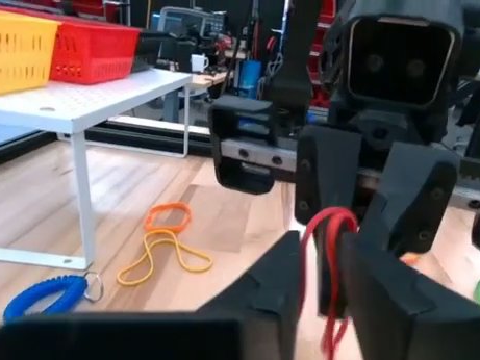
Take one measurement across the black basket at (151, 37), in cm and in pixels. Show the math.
True span ≈ 5.2 cm
Opposite edges: (149, 67), (158, 31)
Span in pixels = √((158 − 149)² + (67 − 31)²) = 37 px
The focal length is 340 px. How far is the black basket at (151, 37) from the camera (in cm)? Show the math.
Distance from the camera = focal length × true span / span in pixels = 340 × 5.2 / 37 = 47.8 cm
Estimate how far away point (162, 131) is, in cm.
61.4
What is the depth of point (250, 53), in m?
3.50
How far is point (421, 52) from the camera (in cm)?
15.0
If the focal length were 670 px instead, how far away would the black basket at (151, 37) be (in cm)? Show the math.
Distance from the camera = focal length × true span / span in pixels = 670 × 5.2 / 37 = 94.2 cm
